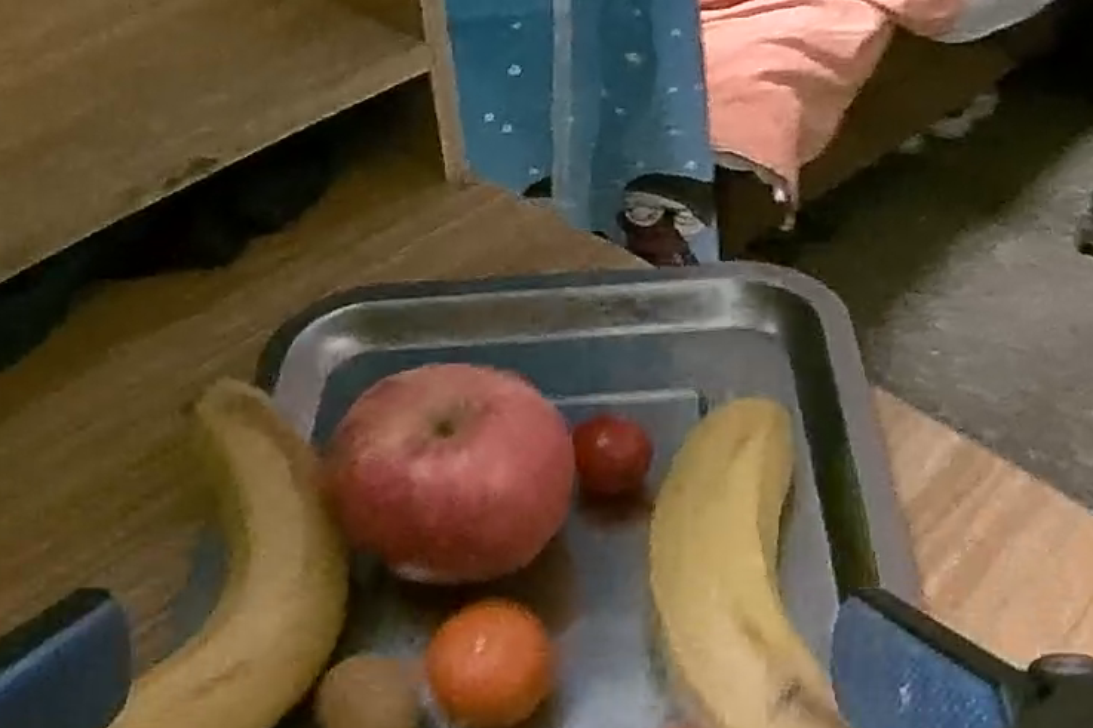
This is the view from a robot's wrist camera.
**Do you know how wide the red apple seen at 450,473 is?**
Just about 0.068 metres.

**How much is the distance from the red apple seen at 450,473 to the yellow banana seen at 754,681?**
approx 0.093 metres

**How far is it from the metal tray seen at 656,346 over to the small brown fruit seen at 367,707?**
It comes to 0.176 metres.

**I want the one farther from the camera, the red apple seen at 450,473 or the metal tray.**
The metal tray is deeper.

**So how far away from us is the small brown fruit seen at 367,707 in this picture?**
The depth is 0.261 metres.

